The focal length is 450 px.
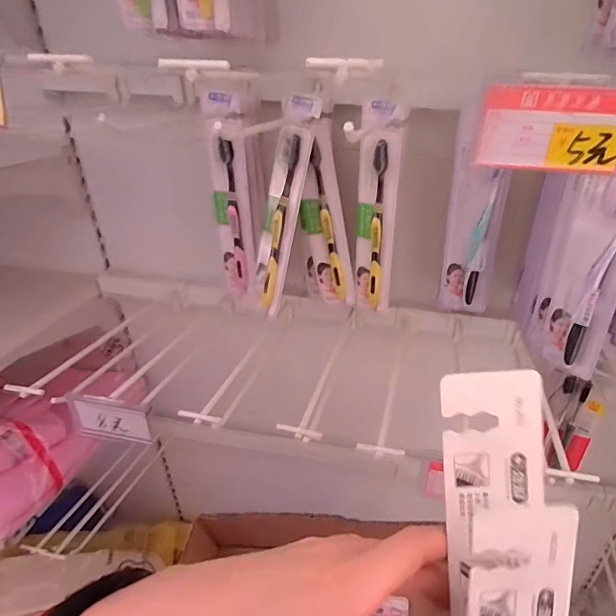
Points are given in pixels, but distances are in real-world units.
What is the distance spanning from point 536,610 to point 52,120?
728 mm

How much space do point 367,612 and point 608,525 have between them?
0.973 m

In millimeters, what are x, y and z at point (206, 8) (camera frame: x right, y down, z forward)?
(-80, -244, 399)

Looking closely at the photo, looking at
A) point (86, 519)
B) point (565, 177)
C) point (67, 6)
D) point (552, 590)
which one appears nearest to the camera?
point (552, 590)

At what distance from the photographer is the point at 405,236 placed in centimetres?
58.9

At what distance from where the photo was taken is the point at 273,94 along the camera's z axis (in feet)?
1.782

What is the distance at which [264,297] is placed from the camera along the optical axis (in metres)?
0.519

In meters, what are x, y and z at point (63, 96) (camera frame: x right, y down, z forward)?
(-0.314, -0.272, 0.640)

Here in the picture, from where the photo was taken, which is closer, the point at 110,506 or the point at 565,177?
the point at 565,177

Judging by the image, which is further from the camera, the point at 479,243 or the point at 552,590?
the point at 479,243

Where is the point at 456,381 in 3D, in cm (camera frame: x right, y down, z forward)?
(6.5, 3.2, 18.8)

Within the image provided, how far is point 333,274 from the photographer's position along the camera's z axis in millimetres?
547

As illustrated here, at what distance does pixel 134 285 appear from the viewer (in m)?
0.803

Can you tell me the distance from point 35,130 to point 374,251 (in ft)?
1.506

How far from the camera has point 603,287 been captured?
378 millimetres

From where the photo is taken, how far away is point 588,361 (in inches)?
16.45

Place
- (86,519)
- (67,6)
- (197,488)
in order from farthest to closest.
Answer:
(197,488)
(86,519)
(67,6)

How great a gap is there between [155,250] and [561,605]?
788 mm

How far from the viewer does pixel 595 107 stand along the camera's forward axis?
0.214m

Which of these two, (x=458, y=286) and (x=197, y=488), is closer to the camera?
(x=458, y=286)

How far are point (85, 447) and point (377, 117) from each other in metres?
0.627

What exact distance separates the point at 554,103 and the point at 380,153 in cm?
24.2

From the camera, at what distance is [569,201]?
395 millimetres
